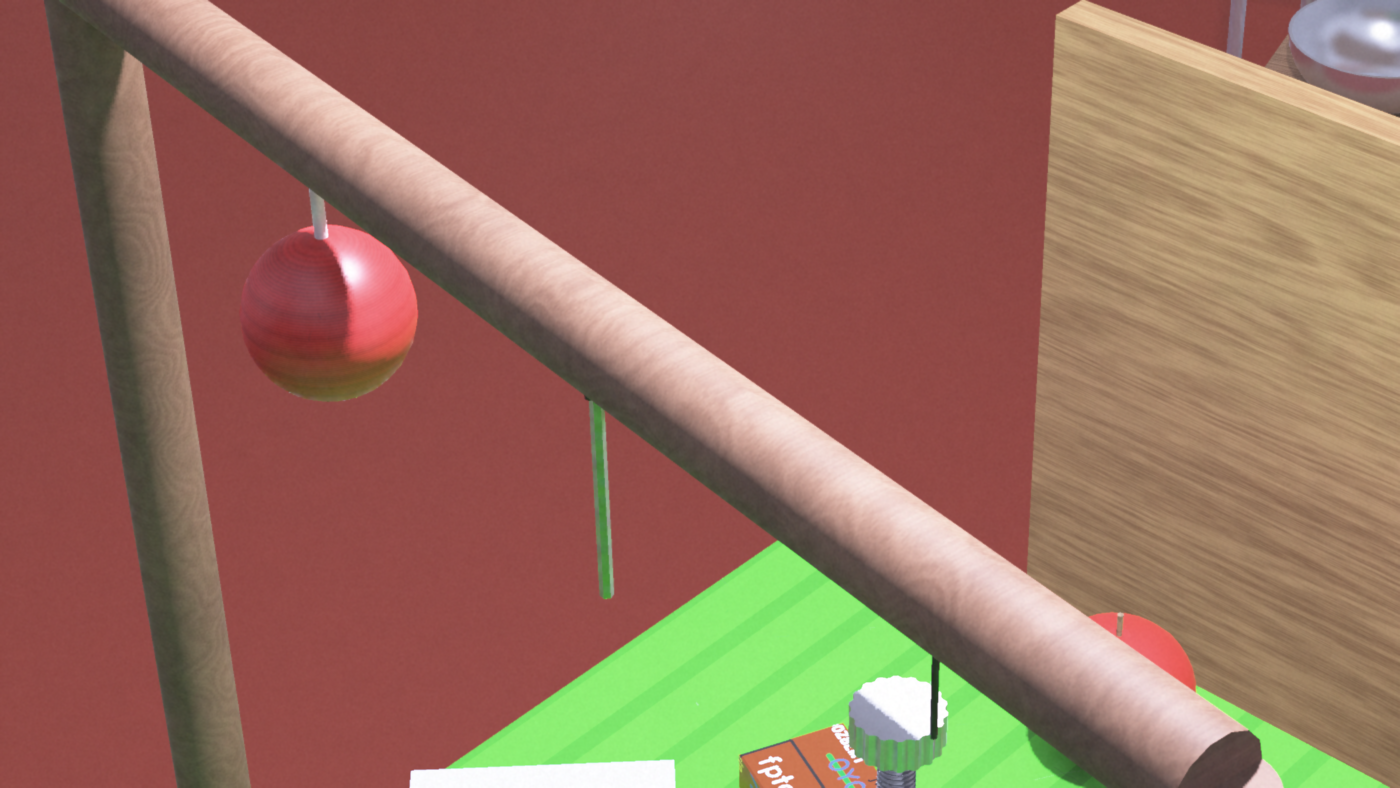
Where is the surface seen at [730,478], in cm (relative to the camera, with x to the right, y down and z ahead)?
(0.6, 1.6, 56.0)

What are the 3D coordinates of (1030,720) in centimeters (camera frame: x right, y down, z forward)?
(5.8, 5.7, 50.7)

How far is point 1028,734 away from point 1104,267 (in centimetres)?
27.4

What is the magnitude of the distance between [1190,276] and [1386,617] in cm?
18.0

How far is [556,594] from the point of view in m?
2.48

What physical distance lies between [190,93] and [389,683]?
1.72 m

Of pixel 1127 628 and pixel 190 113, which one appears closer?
pixel 1127 628

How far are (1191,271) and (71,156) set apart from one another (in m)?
0.67

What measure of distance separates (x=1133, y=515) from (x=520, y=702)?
40.57 inches

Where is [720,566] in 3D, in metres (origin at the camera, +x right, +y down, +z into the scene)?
(0.018, 0.148, 2.507)

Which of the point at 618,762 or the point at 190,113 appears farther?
the point at 190,113

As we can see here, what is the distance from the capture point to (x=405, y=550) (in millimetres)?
2536

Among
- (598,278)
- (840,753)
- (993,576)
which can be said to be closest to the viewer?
(993,576)

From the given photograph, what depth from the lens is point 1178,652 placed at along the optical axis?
113.9 centimetres

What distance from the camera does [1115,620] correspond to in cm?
114.5

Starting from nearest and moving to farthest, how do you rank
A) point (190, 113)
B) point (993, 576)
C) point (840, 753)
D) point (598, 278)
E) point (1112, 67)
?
point (993, 576) < point (598, 278) < point (840, 753) < point (1112, 67) < point (190, 113)

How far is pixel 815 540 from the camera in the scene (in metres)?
0.54

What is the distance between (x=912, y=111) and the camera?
314.9 centimetres

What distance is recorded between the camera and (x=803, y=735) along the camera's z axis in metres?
1.12

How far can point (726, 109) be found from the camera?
124.48 inches

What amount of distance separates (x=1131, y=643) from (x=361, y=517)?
1.52 m

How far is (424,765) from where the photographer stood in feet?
7.57
